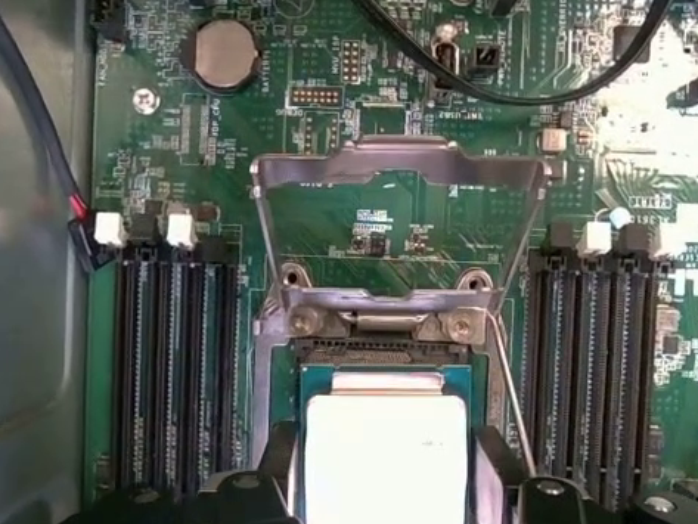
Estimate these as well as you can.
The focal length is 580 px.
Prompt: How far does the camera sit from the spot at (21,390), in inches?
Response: Depth: 5.9 inches.

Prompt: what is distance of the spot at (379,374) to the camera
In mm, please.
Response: Estimated at 149 millimeters.

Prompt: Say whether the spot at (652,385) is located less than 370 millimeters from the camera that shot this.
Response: yes

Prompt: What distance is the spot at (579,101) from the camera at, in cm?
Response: The spot at (579,101) sits about 18.1 centimeters away.

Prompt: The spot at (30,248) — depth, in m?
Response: That's 0.153 meters.

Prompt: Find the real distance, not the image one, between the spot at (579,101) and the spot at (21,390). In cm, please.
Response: Roughly 18.0 centimeters.

